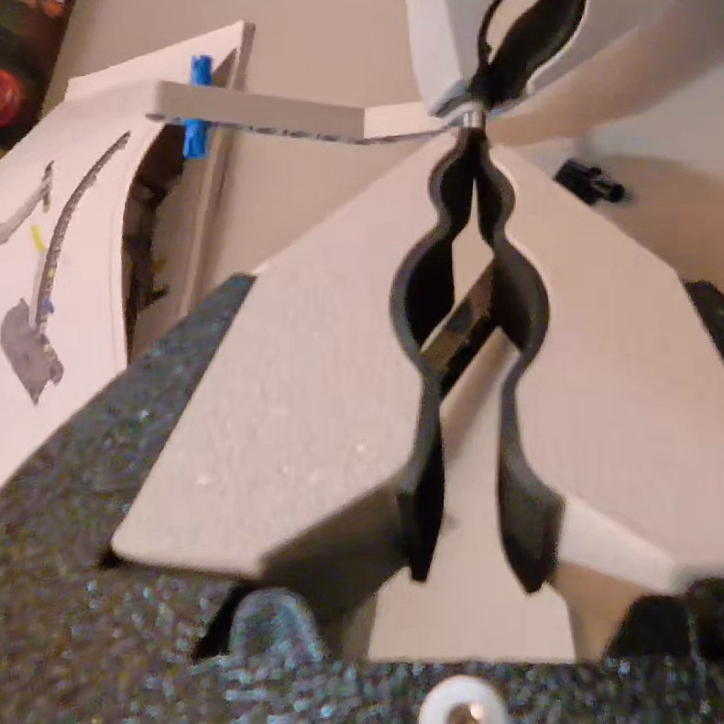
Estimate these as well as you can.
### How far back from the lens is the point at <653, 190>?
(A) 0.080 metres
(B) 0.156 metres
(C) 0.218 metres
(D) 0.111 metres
(B) 0.156 metres

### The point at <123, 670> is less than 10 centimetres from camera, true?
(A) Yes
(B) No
(A) Yes

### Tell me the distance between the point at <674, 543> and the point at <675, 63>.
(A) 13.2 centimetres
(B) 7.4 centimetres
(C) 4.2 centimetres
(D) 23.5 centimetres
(A) 13.2 centimetres

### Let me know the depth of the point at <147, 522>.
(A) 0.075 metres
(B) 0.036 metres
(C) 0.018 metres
(A) 0.075 metres

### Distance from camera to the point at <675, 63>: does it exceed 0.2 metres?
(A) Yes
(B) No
(B) No

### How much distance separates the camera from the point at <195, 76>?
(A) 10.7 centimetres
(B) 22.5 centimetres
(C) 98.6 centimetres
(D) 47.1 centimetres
(B) 22.5 centimetres

